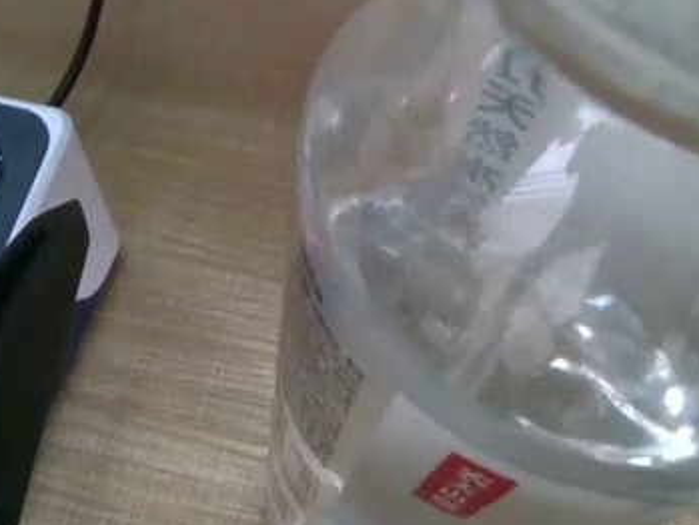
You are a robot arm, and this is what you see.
Out of the surface at (181, 141) and the surface at (99, 387), which is closer in?
surface at (99, 387)
Is the surface at (63, 241) in excess of 0.2 m from the lens? True or false?
False.
Is it the surface at (181, 197) or the surface at (35, 319) that's farther from the camera?
surface at (181, 197)
I want to know how far the surface at (107, 119) is from the camera. In meters, please.
0.26
